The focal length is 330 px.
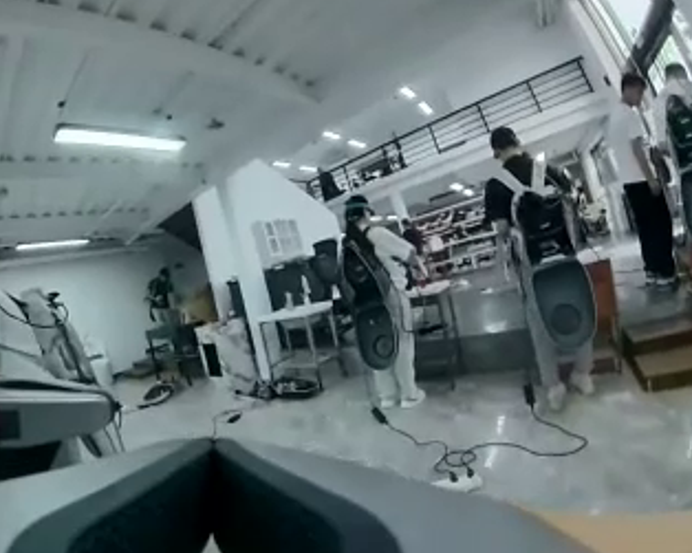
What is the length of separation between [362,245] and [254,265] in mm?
2043

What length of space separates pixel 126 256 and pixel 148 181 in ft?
5.939

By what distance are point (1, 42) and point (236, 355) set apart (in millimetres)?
3899

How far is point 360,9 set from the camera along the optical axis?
228.0 cm

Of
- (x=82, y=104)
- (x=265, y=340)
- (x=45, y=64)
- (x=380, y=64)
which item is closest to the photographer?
(x=45, y=64)

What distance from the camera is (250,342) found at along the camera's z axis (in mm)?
4125

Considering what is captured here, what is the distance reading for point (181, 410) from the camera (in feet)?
10.677

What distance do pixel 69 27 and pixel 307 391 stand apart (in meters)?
3.440

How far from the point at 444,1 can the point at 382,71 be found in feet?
2.667

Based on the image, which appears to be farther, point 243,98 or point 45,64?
point 243,98

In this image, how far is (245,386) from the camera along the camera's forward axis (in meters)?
3.719

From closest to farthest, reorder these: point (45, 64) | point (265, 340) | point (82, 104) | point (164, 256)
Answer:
point (45, 64)
point (82, 104)
point (265, 340)
point (164, 256)

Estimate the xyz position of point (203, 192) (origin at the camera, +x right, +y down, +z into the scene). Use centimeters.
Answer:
(-200.8, -125.0, 448.0)

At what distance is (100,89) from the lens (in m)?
1.869

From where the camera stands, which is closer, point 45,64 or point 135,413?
point 45,64

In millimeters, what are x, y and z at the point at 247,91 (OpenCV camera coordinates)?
(-823, -1773, 2841)

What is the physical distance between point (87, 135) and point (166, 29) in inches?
41.19

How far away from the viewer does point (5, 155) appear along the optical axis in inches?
74.91

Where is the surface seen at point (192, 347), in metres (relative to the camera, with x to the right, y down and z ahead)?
(-2.168, 1.070, 4.473)

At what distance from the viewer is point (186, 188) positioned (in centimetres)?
411.2

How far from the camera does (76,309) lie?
4.021 metres

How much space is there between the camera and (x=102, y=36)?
128.3 cm
